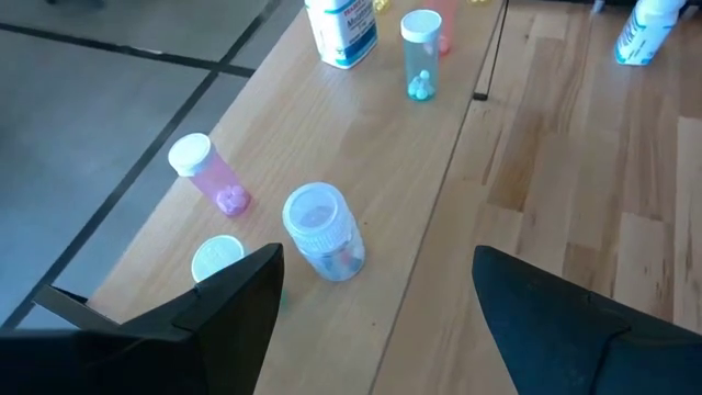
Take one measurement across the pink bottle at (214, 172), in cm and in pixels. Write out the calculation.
Actual size ≈ 2.2 cm
Edges: (197, 185), (226, 164)
Apparent size = sqrt((226 - 197)^2 + (185 - 164)^2) = 36 px
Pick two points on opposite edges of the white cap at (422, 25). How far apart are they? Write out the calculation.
Actual size ≈ 2.6 cm
Edges: (400, 25), (441, 25)
Apparent size = 441 - 400 = 41 px
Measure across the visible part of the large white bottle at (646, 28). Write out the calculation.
Actual size ≈ 4.6 cm
Edges: (628, 19), (665, 38)
Apparent size = sqrt((665 - 628)^2 + (38 - 19)^2) = 42 px
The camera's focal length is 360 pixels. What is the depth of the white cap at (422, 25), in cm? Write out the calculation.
Depth = focal length * actual size / apparent size = 360 * 2.6 / 41 = 22.8 cm
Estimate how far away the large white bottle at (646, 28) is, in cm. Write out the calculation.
Depth = focal length * actual size / apparent size = 360 * 4.6 / 42 = 39.4 cm
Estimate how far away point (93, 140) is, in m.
1.88
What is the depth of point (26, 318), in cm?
142.4
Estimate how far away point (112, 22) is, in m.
2.48
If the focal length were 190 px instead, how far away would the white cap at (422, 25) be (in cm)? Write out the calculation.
Depth = focal length * actual size / apparent size = 190 * 2.6 / 41 = 12.0 cm
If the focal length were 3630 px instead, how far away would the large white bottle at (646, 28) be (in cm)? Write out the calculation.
Depth = focal length * actual size / apparent size = 3630 * 4.6 / 42 = 397.6 cm
